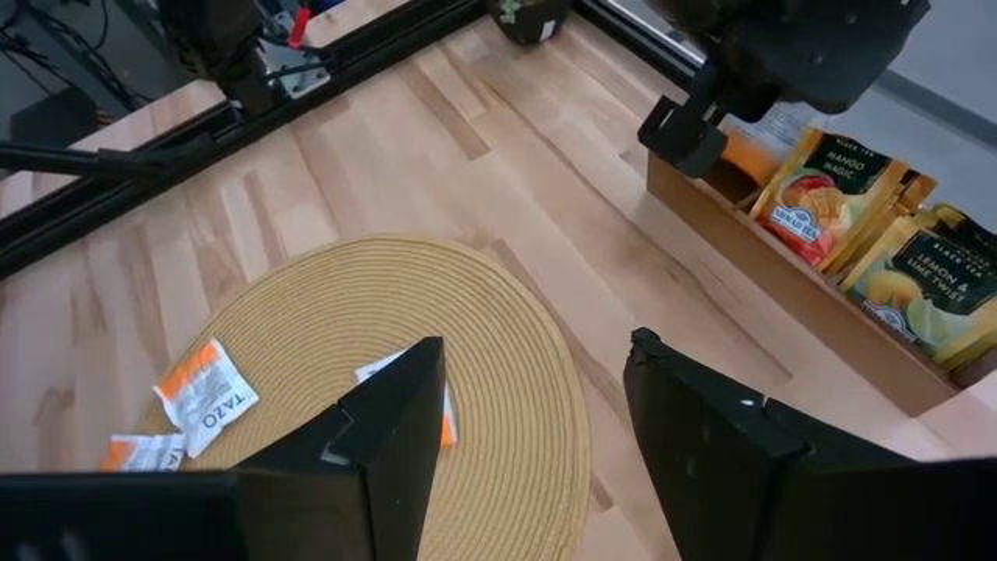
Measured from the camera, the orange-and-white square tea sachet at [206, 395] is sixteen inches away.
